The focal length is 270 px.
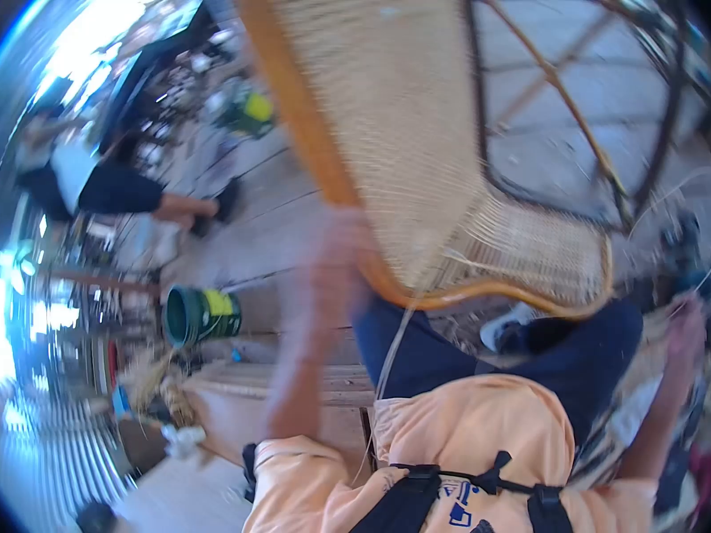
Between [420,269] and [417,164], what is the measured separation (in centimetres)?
19.9

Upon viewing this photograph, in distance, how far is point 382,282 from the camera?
42.5 centimetres

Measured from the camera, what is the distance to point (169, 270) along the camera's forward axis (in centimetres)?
195.4

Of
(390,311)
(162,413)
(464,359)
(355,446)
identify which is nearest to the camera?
(464,359)

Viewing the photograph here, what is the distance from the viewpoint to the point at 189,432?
0.895 meters

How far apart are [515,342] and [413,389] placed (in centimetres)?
35.2

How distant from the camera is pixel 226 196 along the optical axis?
5.089 ft

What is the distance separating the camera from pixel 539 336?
524 millimetres

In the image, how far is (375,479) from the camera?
22.0 cm

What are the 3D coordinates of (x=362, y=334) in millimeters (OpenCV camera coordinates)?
(14, 129, 505)

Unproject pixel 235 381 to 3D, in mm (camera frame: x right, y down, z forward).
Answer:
(-527, 496, 1030)

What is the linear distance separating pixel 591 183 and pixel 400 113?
0.856 m

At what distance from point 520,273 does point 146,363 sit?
6.013 feet

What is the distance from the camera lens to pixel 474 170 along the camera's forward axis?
0.537 m

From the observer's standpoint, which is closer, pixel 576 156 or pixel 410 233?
pixel 410 233

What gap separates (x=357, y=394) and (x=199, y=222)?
1.606 metres

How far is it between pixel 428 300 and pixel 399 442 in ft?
0.933

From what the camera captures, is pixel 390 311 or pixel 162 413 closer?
pixel 390 311

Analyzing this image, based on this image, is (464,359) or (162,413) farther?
(162,413)

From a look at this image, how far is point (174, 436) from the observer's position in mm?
864

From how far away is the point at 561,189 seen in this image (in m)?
0.686

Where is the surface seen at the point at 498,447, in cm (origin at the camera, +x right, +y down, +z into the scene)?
(17.1, 21.6, 24.0)

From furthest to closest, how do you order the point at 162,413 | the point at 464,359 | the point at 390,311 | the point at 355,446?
the point at 162,413 → the point at 355,446 → the point at 390,311 → the point at 464,359
